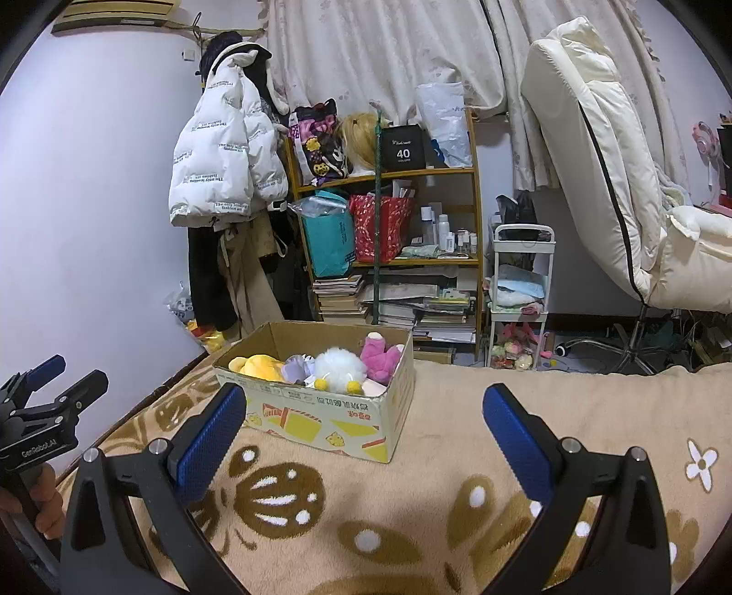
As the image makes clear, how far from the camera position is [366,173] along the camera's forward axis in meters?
0.979

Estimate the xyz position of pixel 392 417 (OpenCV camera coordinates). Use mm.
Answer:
(31, 126, 295)

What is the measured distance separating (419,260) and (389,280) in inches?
7.14

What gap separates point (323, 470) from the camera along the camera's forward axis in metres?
0.300

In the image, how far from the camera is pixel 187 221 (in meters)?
0.756

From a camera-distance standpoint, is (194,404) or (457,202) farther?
(457,202)

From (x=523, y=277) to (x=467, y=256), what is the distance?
222mm

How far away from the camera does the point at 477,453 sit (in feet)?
0.960

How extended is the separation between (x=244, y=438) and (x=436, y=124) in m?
1.019

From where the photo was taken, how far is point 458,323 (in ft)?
3.589

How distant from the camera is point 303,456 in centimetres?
32.1

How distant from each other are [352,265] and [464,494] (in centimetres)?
93.6

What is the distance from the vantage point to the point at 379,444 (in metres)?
0.285

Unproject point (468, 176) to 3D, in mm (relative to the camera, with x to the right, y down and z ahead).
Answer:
(433, -533, 1040)

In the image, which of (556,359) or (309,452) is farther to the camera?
(556,359)

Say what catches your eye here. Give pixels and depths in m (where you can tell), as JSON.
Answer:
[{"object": "yellow plush", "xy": [259, 367], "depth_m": 0.345}, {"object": "pink plush", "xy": [380, 357], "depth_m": 0.365}, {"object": "white fluffy plush", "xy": [339, 369], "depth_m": 0.309}, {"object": "white cart", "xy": [522, 298], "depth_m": 0.801}, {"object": "cream chair", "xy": [618, 160]}, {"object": "cardboard box", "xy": [320, 421], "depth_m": 0.300}]

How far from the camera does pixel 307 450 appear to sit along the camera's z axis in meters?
0.331
